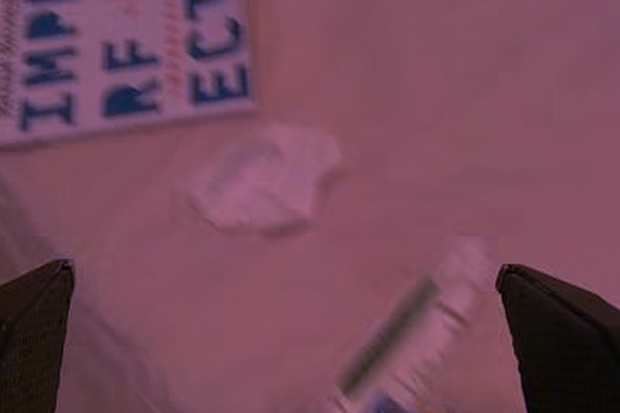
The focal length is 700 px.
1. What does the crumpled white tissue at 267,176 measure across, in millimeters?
78 mm.
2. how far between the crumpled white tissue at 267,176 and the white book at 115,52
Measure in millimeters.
147 mm.
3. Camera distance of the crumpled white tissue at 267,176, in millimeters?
384 mm.
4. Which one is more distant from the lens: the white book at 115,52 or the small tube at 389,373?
The white book.
